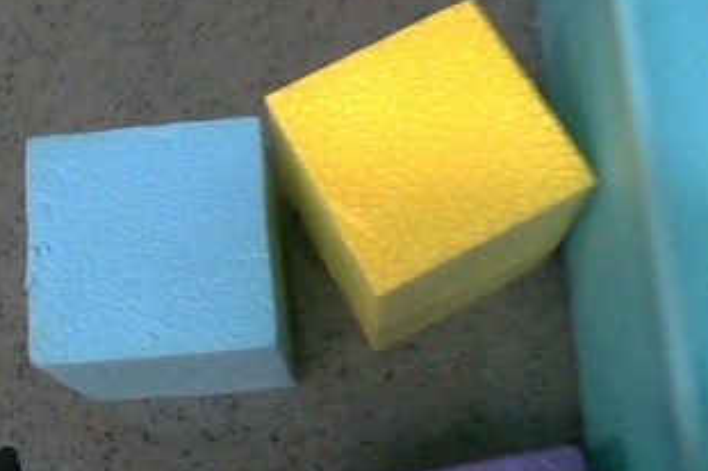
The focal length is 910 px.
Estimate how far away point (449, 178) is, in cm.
21.0
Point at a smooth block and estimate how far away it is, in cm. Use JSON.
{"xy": [155, 292], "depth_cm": 21.1}
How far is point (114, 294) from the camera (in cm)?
21.2
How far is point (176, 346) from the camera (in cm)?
20.7
